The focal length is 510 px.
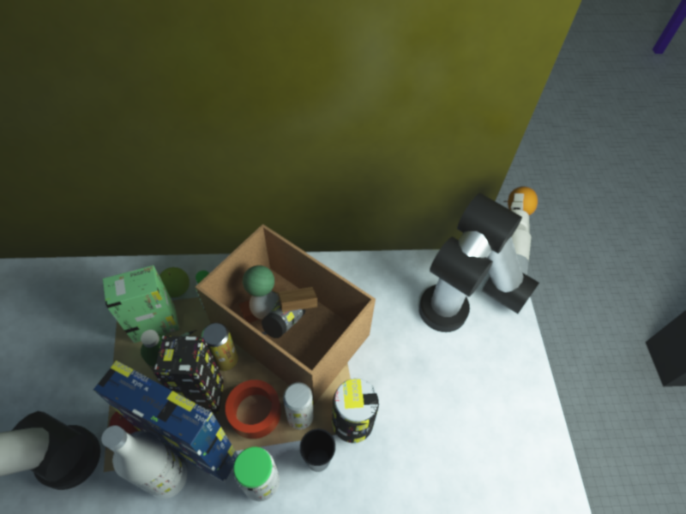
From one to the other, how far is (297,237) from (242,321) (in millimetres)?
638

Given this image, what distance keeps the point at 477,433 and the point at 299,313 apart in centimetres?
43.8

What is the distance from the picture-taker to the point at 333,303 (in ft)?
3.769

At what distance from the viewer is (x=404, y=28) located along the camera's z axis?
1.013 meters

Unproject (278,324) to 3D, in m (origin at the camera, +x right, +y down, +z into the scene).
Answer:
(-0.129, 0.134, 1.015)

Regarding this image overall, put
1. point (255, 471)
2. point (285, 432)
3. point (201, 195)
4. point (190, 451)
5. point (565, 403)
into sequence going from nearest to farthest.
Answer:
point (190, 451) < point (255, 471) < point (285, 432) < point (201, 195) < point (565, 403)

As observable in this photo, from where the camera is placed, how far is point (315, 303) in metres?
1.043

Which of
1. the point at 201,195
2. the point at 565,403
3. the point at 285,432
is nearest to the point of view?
the point at 285,432

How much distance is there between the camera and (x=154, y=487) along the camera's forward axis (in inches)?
34.34

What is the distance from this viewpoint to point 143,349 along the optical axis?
0.973 m

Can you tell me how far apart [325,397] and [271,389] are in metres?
0.119

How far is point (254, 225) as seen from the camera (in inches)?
60.07

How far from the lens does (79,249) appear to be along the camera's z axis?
1.588 metres

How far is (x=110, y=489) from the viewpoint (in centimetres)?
96.5

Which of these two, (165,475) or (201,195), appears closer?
(165,475)

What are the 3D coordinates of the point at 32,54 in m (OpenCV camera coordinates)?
(-0.623, -0.407, 1.024)

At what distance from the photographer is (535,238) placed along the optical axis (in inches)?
95.90

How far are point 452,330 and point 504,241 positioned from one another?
0.891ft

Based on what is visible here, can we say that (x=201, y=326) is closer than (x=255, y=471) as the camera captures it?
No

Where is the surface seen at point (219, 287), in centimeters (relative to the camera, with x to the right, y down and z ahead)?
(-26.2, 6.5, 108.8)

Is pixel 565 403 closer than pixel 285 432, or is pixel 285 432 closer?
pixel 285 432

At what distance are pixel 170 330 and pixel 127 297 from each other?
0.558ft

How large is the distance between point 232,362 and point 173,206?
0.563 meters
